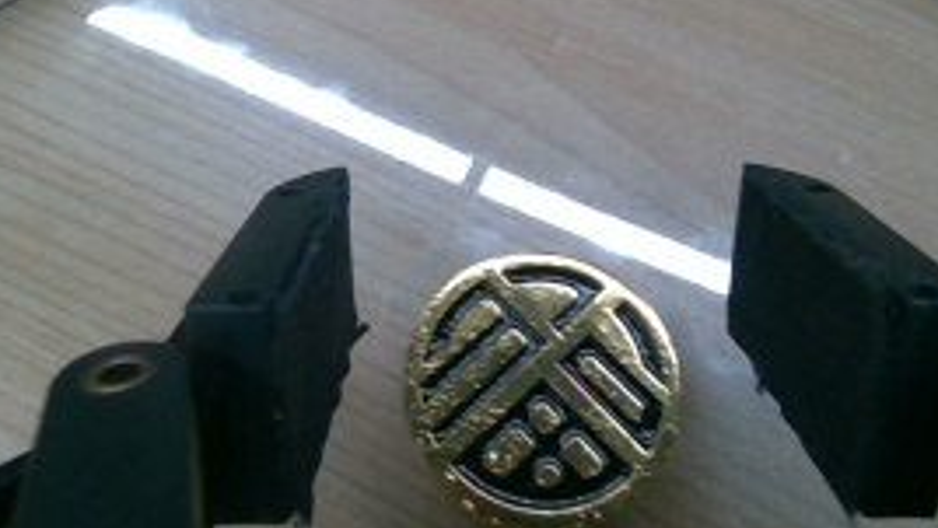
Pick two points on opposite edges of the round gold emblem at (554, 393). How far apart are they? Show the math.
Real span ≈ 3.7 cm
Endpoints: (407, 393), (677, 393)
Span in pixels = 677 - 407 = 270 px
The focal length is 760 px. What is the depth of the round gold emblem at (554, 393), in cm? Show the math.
Depth = focal length * real span / span in pixels = 760 * 3.7 / 270 = 10.4 cm
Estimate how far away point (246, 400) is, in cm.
6.7
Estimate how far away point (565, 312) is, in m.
0.110
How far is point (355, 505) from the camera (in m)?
0.110
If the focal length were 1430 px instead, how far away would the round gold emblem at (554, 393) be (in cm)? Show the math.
Depth = focal length * real span / span in pixels = 1430 * 3.7 / 270 = 19.6 cm
